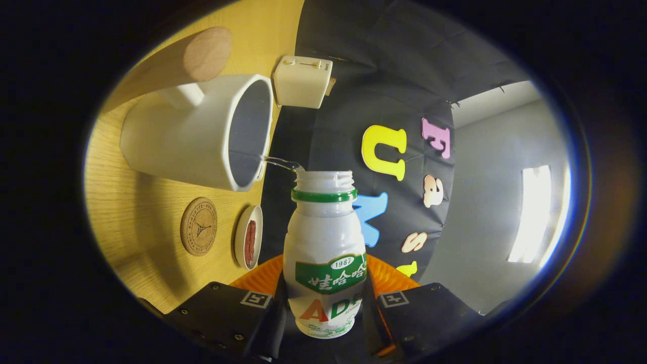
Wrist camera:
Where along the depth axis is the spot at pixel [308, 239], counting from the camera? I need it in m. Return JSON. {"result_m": 0.088}
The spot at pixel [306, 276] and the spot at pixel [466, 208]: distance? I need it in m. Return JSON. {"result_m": 2.027}
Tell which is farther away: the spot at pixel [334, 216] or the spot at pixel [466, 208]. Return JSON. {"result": "spot at pixel [466, 208]"}
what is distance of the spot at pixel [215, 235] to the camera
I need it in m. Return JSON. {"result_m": 0.209}
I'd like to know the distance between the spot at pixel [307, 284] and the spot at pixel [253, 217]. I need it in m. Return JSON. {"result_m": 0.355}
